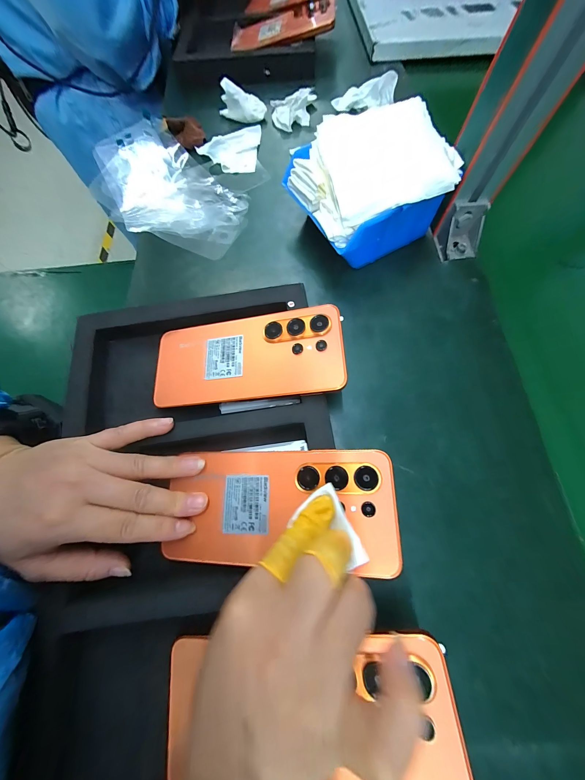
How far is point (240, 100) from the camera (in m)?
0.36
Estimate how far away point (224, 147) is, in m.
0.36
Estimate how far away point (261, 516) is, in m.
0.19
